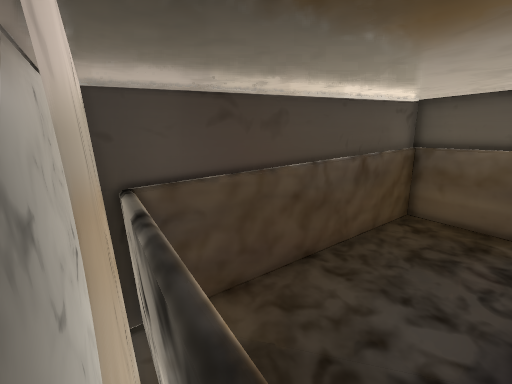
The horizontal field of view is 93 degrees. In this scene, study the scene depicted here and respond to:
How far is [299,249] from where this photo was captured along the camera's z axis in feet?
0.887

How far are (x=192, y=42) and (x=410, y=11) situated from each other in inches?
2.84

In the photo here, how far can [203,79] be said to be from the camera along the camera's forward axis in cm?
15.8

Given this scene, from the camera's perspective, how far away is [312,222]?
273 millimetres

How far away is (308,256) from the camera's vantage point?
0.279m

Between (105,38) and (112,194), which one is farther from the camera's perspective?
(112,194)

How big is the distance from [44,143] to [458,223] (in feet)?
1.453

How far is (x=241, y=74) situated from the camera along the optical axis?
0.148 metres

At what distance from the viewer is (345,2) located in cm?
6.6

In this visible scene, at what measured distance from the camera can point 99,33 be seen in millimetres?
80

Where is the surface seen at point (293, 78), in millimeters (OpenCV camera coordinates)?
(26, -77, 167)

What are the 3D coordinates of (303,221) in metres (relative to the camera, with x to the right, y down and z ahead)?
(0.052, 0.032, 0.265)

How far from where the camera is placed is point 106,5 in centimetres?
6.2

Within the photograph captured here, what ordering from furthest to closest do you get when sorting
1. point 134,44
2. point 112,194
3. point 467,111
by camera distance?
point 467,111, point 112,194, point 134,44

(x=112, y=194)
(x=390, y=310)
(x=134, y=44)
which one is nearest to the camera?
(x=134, y=44)

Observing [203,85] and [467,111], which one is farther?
[467,111]

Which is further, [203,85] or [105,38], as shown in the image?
[203,85]

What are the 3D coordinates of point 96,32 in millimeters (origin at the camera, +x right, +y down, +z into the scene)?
(-51, -51, 79)

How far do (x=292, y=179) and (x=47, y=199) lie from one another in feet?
0.632

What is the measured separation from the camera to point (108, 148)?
16.3 cm

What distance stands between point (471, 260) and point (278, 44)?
30.2cm

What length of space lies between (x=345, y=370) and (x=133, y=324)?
159mm

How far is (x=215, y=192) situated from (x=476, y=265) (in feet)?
0.898
